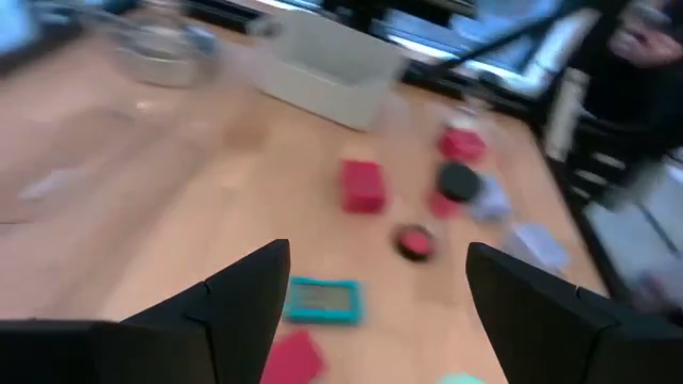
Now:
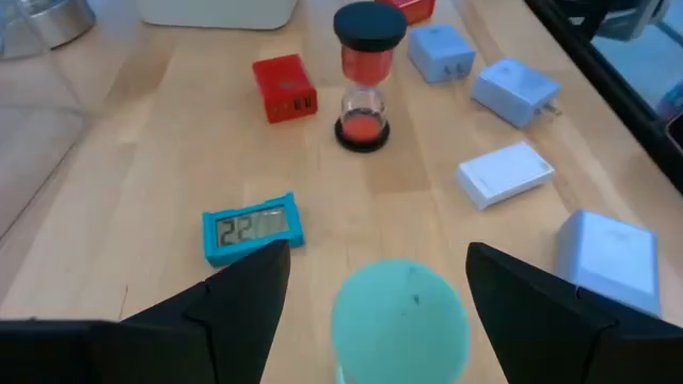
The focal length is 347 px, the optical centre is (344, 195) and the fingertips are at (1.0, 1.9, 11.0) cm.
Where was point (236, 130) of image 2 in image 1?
[316, 208]
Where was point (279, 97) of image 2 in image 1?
[357, 194]
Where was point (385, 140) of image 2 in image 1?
[432, 258]
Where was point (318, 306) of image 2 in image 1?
[357, 383]
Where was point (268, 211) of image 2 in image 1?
[337, 289]
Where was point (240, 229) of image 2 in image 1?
[315, 298]
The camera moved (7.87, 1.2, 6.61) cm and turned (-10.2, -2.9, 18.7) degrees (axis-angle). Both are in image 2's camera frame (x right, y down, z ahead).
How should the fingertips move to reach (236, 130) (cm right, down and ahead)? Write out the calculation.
Same point in image 1: (316, 208)
Lens distortion: small
Corrected for the turn = (316, 208) rotated by (10.2, 2.9, -18.7) degrees = (329, 153)
Parallax in x = 329 − 236 = 93 px
Pixels from centre = 329 − 344 = -15 px
Depth = (focal length × move right − pixels from centre × move ahead) / parallax = (347 × 7.87 − (-15) × 6.61) / 93 = (2730.89 − (-99.15)) / 93 = 2830.04 / 93 = 30.4 cm
Right of the camera = (x − centre x) × depth / focal length = (236 − 344) × 30.4 / 347 = -9.5 cm
Down from the camera = (y − centre y) × depth / focal length = (130 − 195) × 30.4 / 347 = -5.7 cm
From the fingertips = (right, down, depth) − fingertips = (-9.5, -5.7, 30.4) − (1.0, 1.9, 11.0) = (-10.5, -7.6, 19.4) cm
Between the fingers? no
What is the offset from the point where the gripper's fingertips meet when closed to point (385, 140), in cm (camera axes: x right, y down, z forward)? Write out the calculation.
Same point in image 1: (432, 258)
Lens distortion: small
Corrected for the turn = (432, 258) rotated by (10.2, 2.9, -18.7) degrees = (456, 163)
Parallax in x = 456 − 385 = 71 px
Pixels from centre = 456 − 344 = 112 px
Depth = (focal length × move right − pixels from centre × move ahead) / parallax = (347 × 7.87 − 112 × 6.61) / 71 = (2730.89 − 740.32) / 71 = 1990.57 / 71 = 28.0 cm
Right of the camera = (x − centre x) × depth / focal length = (385 − 344) × 28.0 / 347 = 3.3 cm
Down from the camera = (y − centre y) × depth / focal length = (140 − 195) × 28.0 / 347 = -4.4 cm
From the fingertips = (right, down, depth) − fingertips = (3.3, -4.4, 28.0) − (1.0, 1.9, 11.0) = (2.3, -6.3, 17.0) cm
Between the fingers? no
